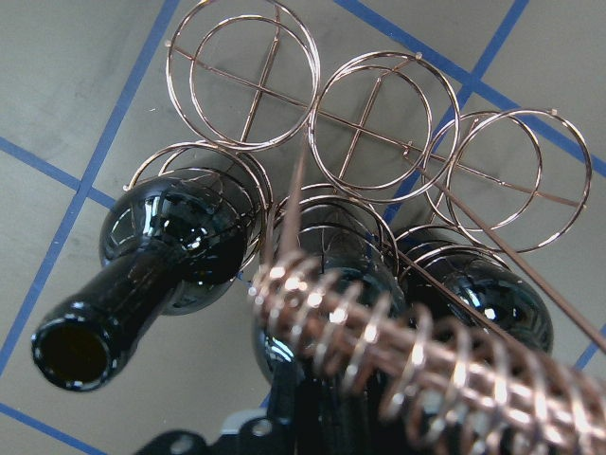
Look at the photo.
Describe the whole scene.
A copper-colored wire rack with round loops holds three dark glass bottles, and its other row of loops is empty. A coiled wire handle crosses the lower right, blurry and close to the camera. The rack stands on a pale surface marked with blue grid lines, and dark gripper parts show at the bottom edge.

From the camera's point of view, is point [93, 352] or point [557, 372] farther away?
Point [557, 372].

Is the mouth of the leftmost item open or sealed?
Open, with no cork or cap

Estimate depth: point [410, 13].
34.3 cm.

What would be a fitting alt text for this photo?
Dark glass bottles in a copper-colored wire rack on a pale surface with blue grid lines, seen from above.

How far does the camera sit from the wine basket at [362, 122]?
36.1 cm.

